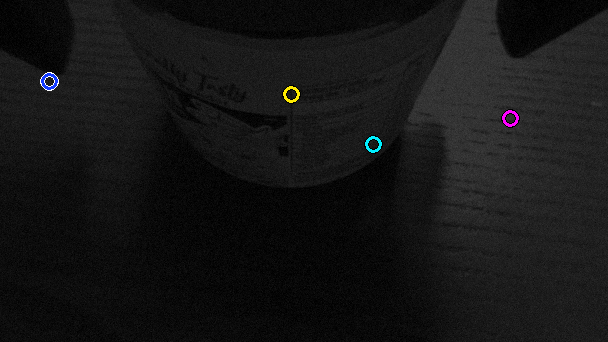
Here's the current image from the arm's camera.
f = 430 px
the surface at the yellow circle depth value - 2.8 inches
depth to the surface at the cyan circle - 3.9 inches
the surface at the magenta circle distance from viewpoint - 4.8 inches
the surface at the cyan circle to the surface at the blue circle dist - 3.7 inches
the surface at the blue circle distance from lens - 4.8 inches
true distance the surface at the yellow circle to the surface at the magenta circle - 3.1 inches
